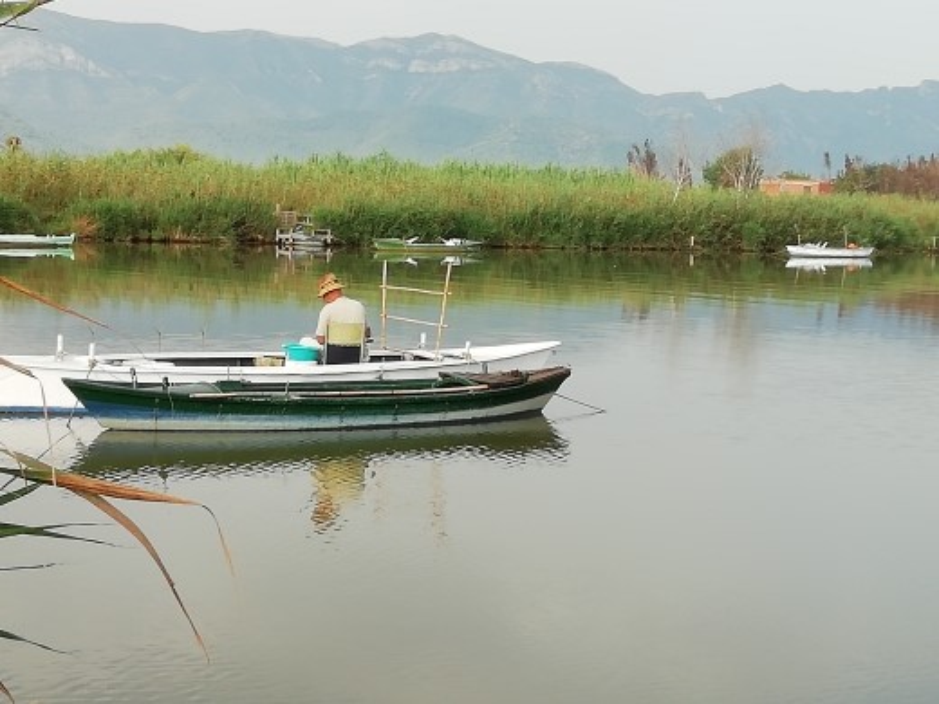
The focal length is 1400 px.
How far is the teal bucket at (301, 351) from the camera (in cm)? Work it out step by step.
Edges: (284, 352), (319, 353)
Actual size ≈ 30.7 cm
Size in pixels = √((319 − 284)² + (353 − 352)²) = 35 px
Distance from the camera = focal length × actual size ÷ size in pixels = 1400 × 30.7 ÷ 35 = 1228.0 cm
